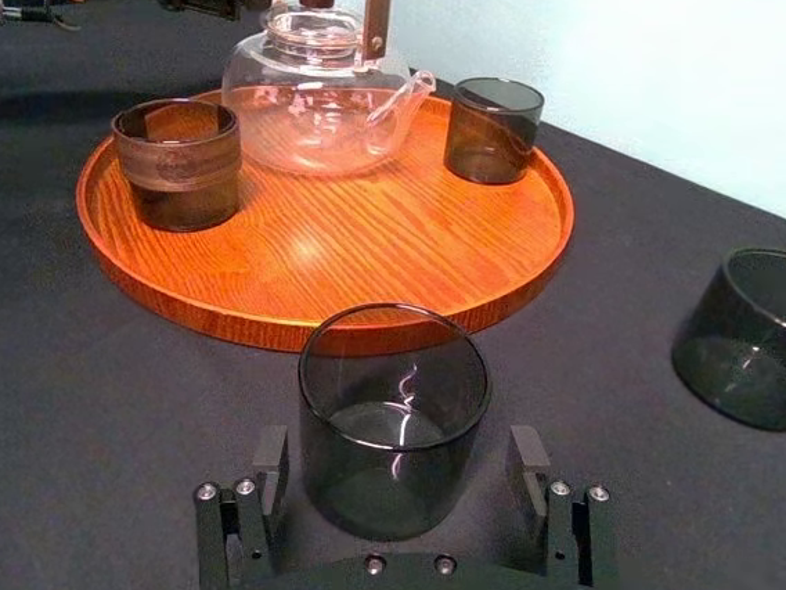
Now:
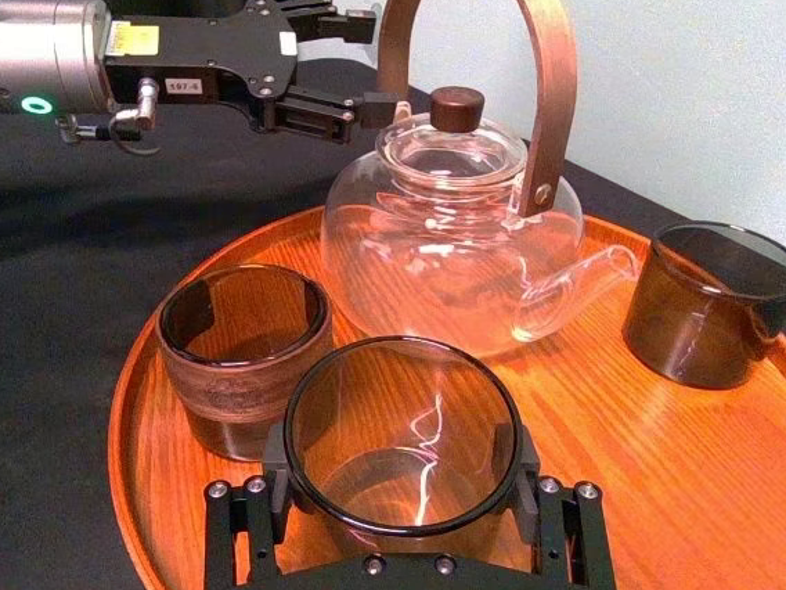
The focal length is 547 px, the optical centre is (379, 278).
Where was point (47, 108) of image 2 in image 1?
out of view
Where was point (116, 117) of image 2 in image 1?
out of view
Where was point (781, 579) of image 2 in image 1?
[522, 260]
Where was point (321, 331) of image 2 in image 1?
[234, 128]
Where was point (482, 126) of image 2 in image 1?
[336, 10]
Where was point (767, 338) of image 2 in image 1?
[526, 151]
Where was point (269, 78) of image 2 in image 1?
out of view
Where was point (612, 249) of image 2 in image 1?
[420, 75]
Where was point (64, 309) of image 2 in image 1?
[6, 163]
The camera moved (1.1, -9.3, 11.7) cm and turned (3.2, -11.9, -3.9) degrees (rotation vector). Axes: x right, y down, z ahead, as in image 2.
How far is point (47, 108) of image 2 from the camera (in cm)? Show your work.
Same point in image 1: out of view, so can't triangulate
Depth by eye ~ 27.4 cm
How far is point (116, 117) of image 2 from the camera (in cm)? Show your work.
Same point in image 1: out of view, so can't triangulate
Depth by eye ~ 26.3 cm
